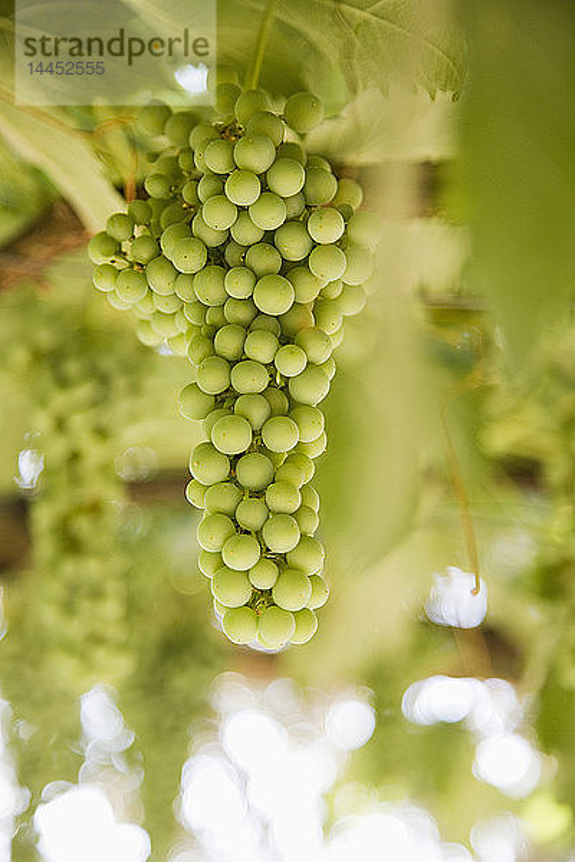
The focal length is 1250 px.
What is the longest dimension of the bunch of unripe grapes @ <249, 332>? [inches] Return JSON.
Answer: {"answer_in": 7.7}
At what distance from the camera does the bunch of unripe grapes @ <249, 332> appear? [inches] Return JSON.
Answer: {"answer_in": 16.9}
